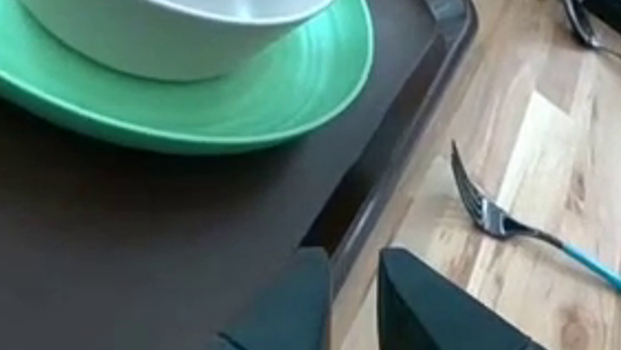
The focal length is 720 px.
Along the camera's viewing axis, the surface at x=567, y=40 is 62 centimetres out.
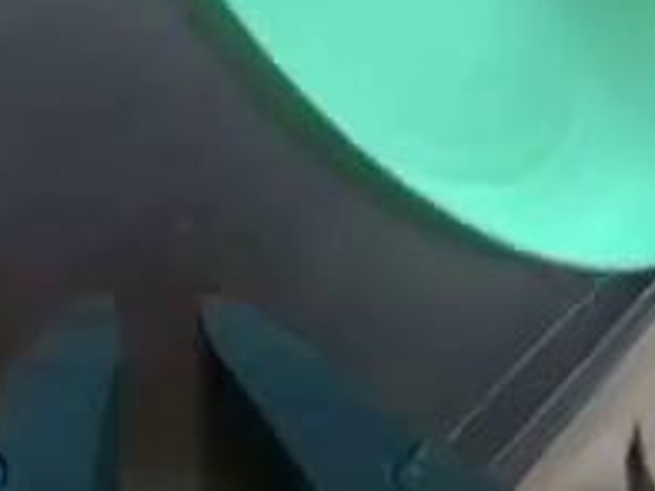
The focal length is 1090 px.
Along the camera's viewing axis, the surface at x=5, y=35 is 39 centimetres out.
